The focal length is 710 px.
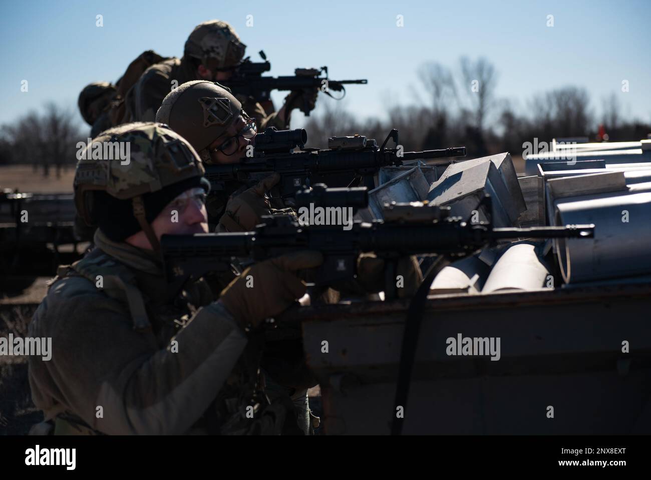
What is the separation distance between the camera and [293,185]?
203 inches

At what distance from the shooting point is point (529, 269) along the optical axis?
306 cm

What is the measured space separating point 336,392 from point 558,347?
81 centimetres

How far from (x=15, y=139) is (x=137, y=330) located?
3157 inches

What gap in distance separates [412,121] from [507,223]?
64217mm

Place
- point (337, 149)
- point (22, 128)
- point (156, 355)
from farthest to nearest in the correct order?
point (22, 128)
point (337, 149)
point (156, 355)

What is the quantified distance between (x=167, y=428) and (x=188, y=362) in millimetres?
228

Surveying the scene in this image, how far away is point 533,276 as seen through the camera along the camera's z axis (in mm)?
2980

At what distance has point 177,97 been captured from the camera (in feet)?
14.9

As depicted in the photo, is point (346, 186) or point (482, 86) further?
point (482, 86)

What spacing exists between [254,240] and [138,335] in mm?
563

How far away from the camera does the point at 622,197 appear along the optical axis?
280 centimetres

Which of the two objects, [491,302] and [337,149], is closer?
[491,302]

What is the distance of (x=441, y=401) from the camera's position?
2654 mm

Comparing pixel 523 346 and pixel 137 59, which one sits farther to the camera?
pixel 137 59

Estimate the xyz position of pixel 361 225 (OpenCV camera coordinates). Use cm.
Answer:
(14, -6, 274)

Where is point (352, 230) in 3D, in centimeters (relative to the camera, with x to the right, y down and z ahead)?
(10, -4, 273)

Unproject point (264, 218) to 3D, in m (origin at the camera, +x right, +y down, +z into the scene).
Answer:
(-0.24, -0.08, 2.80)

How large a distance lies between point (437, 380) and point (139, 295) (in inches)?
45.1

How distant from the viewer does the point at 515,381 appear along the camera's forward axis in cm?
264

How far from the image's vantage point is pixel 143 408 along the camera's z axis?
2.39m

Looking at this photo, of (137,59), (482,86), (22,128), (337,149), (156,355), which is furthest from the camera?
(22,128)

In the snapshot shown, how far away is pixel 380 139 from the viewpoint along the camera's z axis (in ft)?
124
